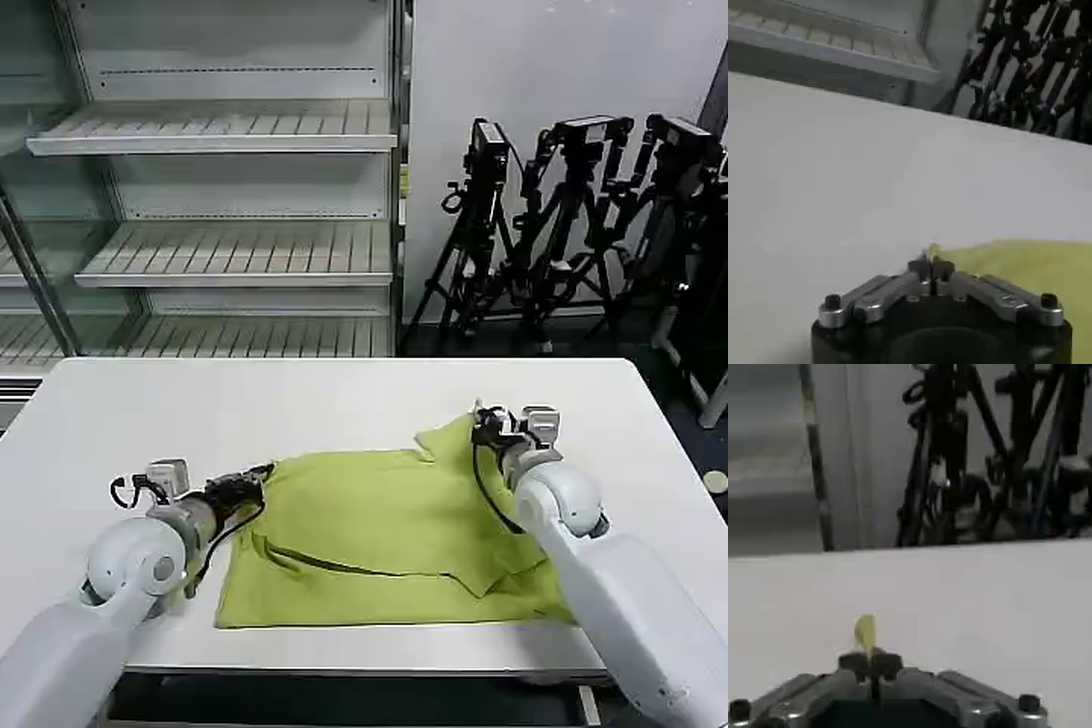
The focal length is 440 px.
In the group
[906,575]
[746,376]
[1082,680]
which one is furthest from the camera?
[746,376]

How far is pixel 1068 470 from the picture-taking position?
1.022m

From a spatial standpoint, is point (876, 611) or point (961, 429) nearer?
point (876, 611)

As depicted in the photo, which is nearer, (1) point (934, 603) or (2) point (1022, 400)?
(1) point (934, 603)

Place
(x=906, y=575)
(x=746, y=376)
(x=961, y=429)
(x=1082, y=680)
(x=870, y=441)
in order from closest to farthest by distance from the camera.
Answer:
(x=1082, y=680), (x=906, y=575), (x=961, y=429), (x=746, y=376), (x=870, y=441)

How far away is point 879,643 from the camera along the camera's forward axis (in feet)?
0.946

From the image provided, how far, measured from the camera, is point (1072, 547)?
394 mm

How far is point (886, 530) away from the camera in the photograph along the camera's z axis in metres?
1.438

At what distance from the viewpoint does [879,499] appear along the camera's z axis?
1414mm

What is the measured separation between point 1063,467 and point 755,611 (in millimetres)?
871

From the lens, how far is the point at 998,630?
29.7 cm

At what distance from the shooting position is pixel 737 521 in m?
1.228

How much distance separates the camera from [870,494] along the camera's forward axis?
141.0cm

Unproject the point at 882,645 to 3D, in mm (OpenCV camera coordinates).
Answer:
(-18, 65, 286)

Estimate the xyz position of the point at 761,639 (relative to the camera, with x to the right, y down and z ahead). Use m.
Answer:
(-0.103, 0.065, 0.293)

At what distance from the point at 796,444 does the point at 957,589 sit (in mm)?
781

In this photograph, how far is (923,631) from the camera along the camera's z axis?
0.297m

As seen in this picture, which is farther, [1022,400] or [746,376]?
[746,376]

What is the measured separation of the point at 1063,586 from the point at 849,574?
16.7cm

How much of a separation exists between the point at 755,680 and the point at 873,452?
1166mm

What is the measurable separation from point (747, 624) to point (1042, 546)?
25.6 cm

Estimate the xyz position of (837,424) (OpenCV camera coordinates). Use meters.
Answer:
(-0.143, -0.236, 0.859)

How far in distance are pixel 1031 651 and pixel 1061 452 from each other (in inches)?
33.05
